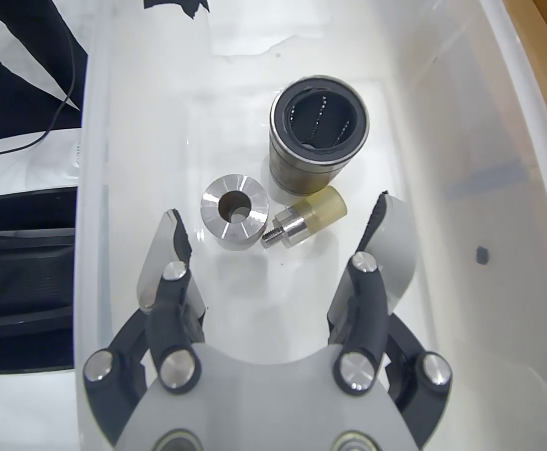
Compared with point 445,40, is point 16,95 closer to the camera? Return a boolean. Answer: False
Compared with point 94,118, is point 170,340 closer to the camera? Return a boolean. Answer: True
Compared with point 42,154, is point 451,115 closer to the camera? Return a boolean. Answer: True
